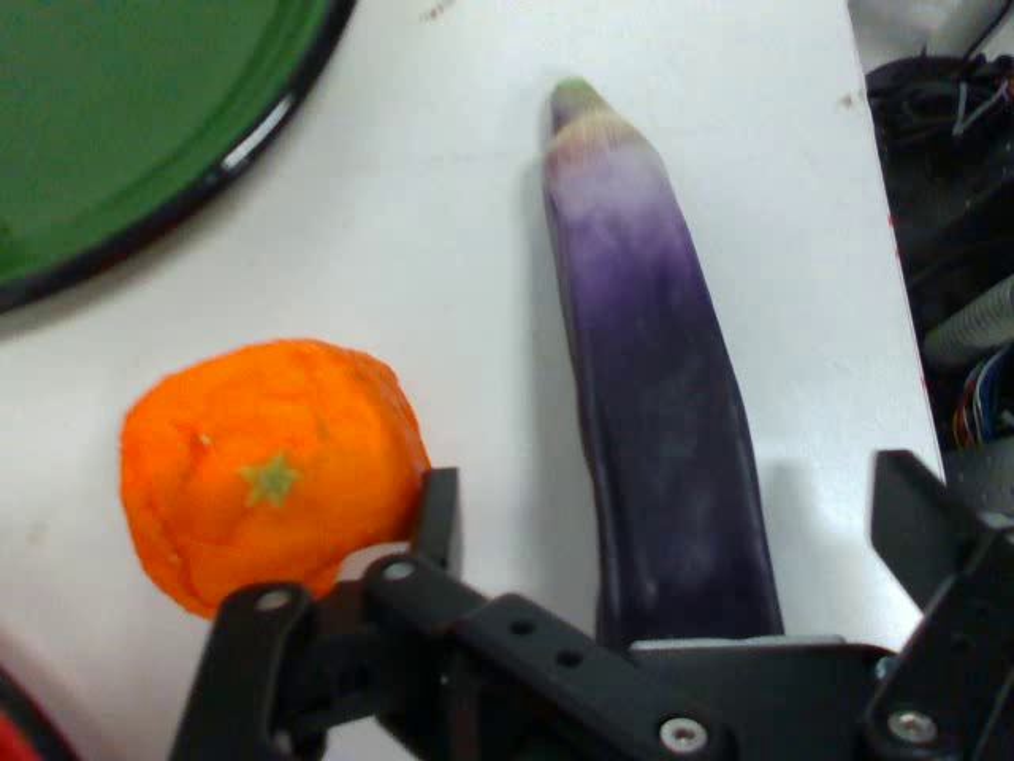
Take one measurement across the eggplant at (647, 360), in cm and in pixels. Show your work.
True size ≈ 3.3 cm
Opposite edges: (574, 369), (726, 351)
Size in pixels = √((726 - 574)² + (369 - 351)²) = 153 px
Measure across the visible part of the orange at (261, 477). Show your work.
True size ≈ 5.7 cm
Opposite edges: (128, 519), (417, 429)
Size in pixels = √((417 - 128)² + (519 - 429)²) = 303 px
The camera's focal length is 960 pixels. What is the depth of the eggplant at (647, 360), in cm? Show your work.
Depth = focal length × true size / size in pixels = 960 × 3.3 / 153 = 20.7 cm
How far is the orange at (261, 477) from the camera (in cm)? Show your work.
Depth = focal length × true size / size in pixels = 960 × 5.7 / 303 = 18.1 cm
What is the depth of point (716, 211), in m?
0.23
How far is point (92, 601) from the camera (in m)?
0.22
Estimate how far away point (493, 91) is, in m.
0.24
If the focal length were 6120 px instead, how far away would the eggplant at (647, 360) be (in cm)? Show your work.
Depth = focal length × true size / size in pixels = 6120 × 3.3 / 153 = 132.0 cm
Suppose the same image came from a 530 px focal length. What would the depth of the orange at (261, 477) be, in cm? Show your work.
Depth = focal length × true size / size in pixels = 530 × 5.7 / 303 = 10.0 cm
